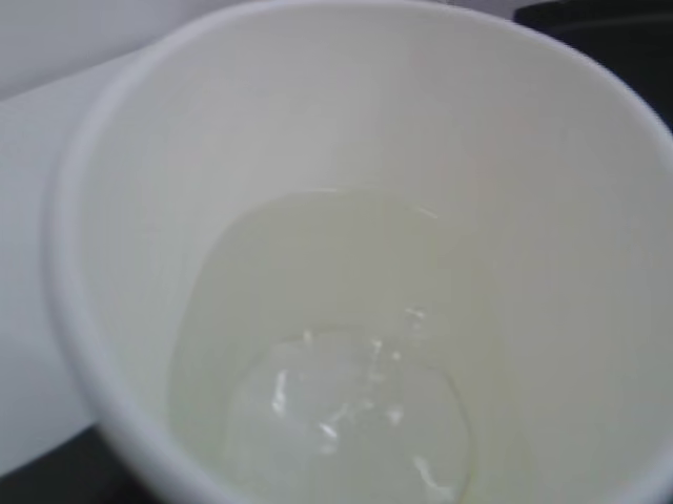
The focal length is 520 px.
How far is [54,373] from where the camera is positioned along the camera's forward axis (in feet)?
0.737

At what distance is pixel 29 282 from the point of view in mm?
259

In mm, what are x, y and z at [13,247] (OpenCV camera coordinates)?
(-170, 7, 275)

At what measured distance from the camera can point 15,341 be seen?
233 millimetres

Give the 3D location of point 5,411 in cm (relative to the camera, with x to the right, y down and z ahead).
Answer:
(-13.2, 7.0, 20.8)

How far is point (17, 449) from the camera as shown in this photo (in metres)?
0.198

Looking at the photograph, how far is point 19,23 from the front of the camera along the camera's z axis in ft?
1.220

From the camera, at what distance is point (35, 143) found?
34.9cm

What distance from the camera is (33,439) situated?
0.202m

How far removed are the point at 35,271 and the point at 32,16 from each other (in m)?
0.220

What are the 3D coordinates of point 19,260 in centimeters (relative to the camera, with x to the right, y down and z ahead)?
(-16.3, 1.3, 26.9)

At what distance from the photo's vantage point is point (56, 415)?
0.691 feet

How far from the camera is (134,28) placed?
0.462 metres

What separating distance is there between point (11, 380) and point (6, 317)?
3.6 cm

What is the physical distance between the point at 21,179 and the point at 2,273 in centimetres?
8.3
